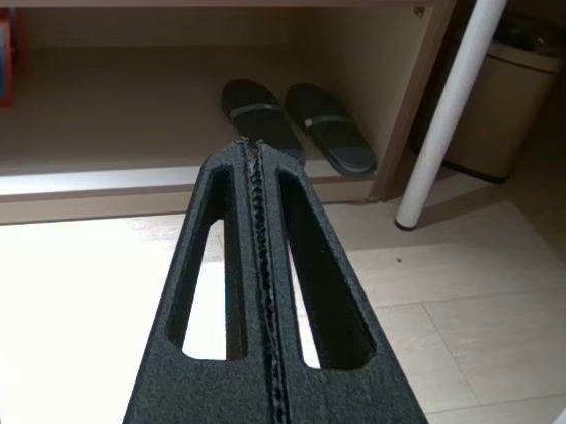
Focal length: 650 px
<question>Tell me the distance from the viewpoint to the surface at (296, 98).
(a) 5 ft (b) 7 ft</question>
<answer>(a)</answer>
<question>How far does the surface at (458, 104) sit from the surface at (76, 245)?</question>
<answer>2 ft.</answer>
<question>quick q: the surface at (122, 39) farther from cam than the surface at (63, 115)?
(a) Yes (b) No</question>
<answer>(a)</answer>
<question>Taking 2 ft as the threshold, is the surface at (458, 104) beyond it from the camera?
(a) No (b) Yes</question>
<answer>(b)</answer>
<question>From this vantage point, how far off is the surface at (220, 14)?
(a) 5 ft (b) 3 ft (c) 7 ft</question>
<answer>(a)</answer>
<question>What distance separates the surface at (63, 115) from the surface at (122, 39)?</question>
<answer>1 ft.</answer>
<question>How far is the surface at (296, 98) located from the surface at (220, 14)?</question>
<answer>1 ft.</answer>
